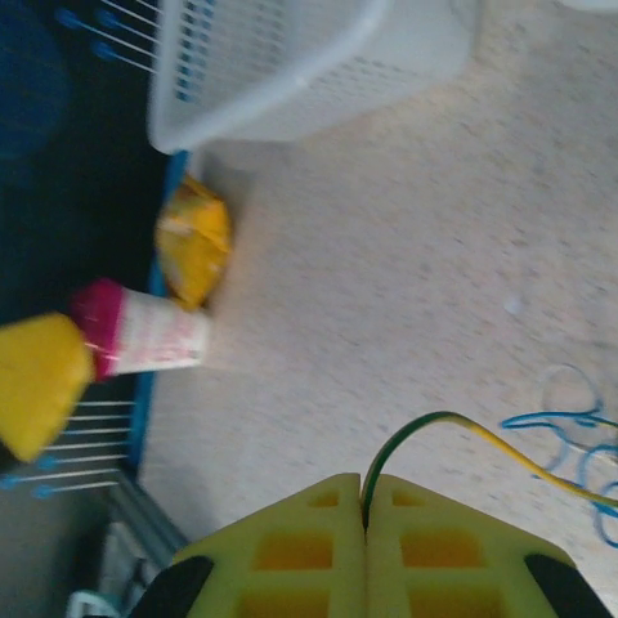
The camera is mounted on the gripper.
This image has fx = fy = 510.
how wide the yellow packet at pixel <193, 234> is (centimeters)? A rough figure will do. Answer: 8 centimetres
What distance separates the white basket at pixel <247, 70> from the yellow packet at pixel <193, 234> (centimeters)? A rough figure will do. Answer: 15 centimetres
